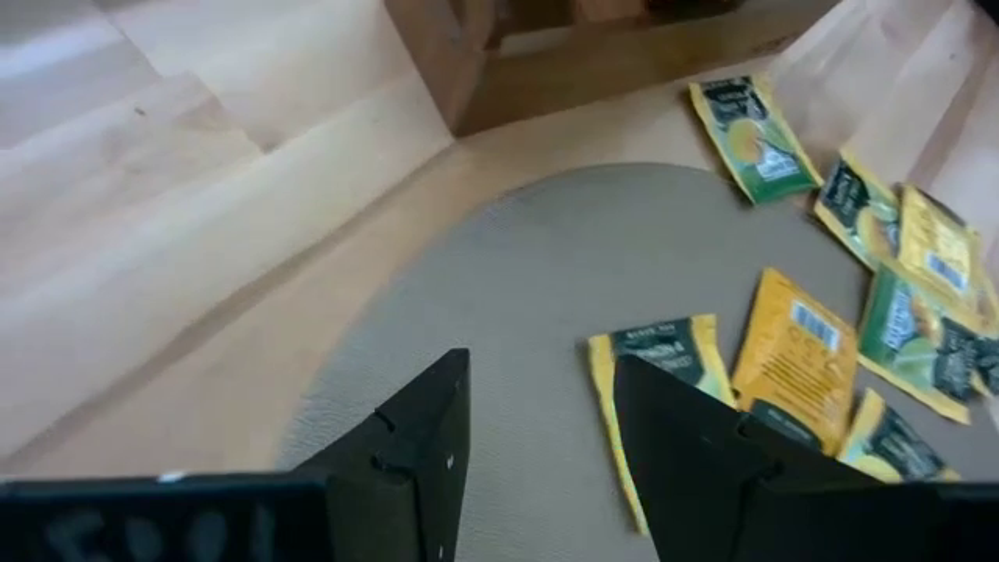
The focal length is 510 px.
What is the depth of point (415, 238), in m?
0.197
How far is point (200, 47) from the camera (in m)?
0.192
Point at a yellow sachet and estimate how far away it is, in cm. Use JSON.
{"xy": [796, 372], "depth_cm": 23.2}
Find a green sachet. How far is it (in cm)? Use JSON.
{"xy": [768, 163], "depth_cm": 27.0}
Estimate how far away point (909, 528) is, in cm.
4.0
